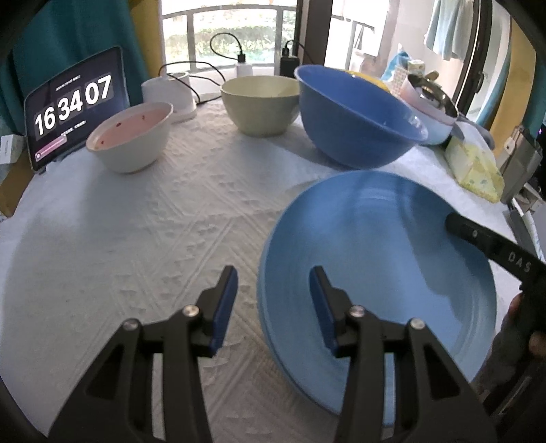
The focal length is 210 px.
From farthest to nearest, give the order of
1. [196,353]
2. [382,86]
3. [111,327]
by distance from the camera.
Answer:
[382,86] → [111,327] → [196,353]

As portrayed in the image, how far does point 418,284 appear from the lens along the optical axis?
141mm

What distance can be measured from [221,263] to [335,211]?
10.2 cm

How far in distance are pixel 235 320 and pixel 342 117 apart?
17.7cm

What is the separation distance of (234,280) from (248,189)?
0.114 m

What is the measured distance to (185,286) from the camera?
14.1 centimetres

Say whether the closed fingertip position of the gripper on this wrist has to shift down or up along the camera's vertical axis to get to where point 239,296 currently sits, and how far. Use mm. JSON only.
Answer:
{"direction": "down", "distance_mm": 20}

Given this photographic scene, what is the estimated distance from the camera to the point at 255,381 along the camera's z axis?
10.3 centimetres

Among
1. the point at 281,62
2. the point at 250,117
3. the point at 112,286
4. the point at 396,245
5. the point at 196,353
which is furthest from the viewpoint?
the point at 281,62

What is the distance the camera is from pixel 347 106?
0.255 m

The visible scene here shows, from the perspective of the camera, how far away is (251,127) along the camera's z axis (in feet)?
0.830

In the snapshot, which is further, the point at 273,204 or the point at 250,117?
the point at 250,117

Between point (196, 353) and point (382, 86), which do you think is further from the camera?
point (382, 86)

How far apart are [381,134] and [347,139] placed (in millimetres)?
34

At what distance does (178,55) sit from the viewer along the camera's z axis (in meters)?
1.241

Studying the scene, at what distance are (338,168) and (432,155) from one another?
22.2cm

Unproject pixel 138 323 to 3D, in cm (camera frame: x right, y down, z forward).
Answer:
(-5.5, 4.3, 6.6)

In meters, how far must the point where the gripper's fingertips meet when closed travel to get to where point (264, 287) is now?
0.024

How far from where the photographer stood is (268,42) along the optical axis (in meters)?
1.368

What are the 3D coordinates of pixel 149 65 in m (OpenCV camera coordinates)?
(-0.237, -0.301, 0.273)

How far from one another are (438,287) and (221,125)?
0.337 m

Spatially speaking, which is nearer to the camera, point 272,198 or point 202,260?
point 202,260

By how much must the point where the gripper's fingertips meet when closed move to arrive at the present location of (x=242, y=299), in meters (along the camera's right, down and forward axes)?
(-0.020, 0.022, 0.009)

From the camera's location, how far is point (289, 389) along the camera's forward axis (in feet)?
0.330

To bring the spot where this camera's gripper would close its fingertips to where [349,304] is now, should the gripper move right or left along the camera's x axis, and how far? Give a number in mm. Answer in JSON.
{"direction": "right", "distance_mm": 35}

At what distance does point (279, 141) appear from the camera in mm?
262

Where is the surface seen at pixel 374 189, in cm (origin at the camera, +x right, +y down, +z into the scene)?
(9.7, -2.9, 17.9)
